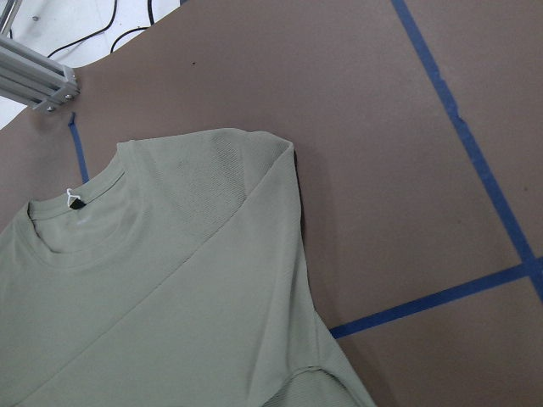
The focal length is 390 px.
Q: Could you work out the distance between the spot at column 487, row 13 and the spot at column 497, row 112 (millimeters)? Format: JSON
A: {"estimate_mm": 89}
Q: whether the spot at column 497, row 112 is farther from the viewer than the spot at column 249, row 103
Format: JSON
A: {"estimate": false}
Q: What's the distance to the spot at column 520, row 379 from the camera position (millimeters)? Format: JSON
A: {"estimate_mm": 295}
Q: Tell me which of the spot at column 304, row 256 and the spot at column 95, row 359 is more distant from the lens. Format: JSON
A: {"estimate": "spot at column 95, row 359"}
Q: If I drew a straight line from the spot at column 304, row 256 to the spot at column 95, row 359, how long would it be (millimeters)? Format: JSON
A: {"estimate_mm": 272}
